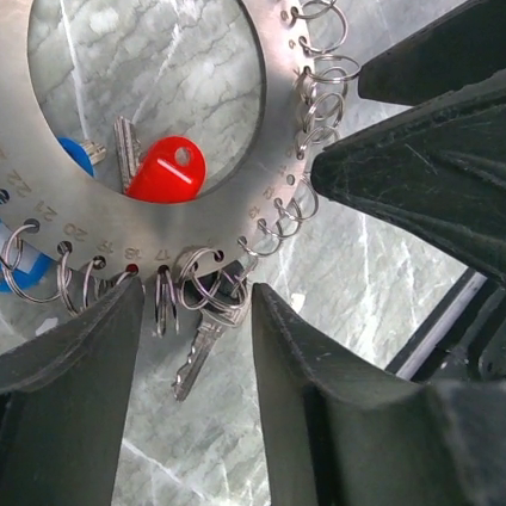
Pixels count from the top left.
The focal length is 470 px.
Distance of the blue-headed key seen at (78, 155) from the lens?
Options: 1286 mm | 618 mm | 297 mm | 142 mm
142 mm
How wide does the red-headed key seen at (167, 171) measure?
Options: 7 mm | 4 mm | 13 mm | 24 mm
24 mm
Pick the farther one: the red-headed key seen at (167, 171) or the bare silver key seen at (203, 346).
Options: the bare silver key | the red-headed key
the bare silver key
